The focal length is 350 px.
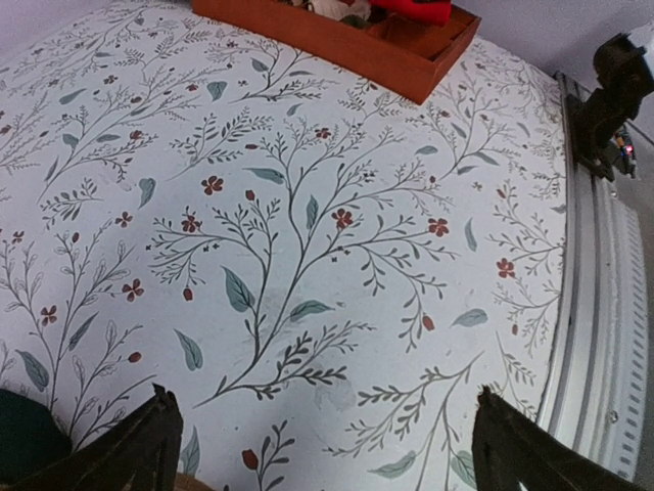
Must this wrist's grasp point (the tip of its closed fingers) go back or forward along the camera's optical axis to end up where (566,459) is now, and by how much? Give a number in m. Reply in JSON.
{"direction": "back", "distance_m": 0.042}

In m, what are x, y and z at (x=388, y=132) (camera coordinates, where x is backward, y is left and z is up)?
(-0.299, -0.058, 0.097)

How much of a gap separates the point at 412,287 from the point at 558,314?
129 millimetres

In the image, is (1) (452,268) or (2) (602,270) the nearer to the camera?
(1) (452,268)

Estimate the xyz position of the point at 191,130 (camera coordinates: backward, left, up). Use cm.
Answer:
(-26.5, 10.9, 9.1)

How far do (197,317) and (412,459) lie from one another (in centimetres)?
14.6

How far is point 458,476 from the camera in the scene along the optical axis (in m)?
0.160

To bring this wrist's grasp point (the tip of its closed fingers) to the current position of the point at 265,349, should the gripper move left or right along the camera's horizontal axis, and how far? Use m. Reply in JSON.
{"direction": "left", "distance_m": 0.033}

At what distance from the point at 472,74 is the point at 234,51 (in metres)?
0.306

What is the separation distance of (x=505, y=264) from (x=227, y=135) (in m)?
0.242

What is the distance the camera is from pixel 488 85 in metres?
0.397

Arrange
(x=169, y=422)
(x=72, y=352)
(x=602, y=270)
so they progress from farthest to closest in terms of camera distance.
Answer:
(x=602, y=270) > (x=72, y=352) > (x=169, y=422)

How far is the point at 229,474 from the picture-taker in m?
0.146

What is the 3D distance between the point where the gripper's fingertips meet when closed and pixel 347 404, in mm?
92

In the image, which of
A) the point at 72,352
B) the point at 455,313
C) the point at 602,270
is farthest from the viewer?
the point at 602,270

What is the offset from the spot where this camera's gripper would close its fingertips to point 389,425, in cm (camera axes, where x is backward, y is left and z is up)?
(-7.9, -3.6, -5.0)

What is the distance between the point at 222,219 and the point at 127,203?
7.3 cm

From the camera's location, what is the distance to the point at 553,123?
384 mm

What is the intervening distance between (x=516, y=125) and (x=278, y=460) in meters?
0.409

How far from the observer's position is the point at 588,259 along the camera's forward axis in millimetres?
263

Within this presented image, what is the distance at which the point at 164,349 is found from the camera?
0.574 feet

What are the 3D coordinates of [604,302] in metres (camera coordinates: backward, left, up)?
(-0.240, -0.252, -0.055)

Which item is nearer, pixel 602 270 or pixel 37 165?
pixel 37 165

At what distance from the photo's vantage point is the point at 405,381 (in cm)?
18.8

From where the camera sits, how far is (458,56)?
404 mm

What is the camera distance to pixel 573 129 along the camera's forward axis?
0.382 m
